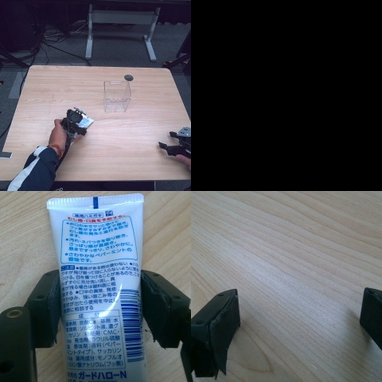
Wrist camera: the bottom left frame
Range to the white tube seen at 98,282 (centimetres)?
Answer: Depth: 8.7 cm.
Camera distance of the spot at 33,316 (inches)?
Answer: Maybe 2.9 in.
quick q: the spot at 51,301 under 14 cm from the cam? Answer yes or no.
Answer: Yes
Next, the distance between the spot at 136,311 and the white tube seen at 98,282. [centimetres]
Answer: Approximately 2.4 cm.
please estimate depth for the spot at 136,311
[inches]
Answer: The camera is 3.4 in from the spot at 136,311.
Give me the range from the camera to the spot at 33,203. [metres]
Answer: Roughly 0.118 m.
